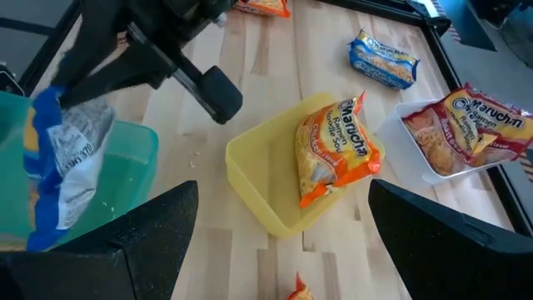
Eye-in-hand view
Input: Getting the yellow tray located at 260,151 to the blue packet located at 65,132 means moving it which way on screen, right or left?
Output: Left
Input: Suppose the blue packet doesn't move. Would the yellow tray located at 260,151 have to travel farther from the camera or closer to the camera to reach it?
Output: Closer
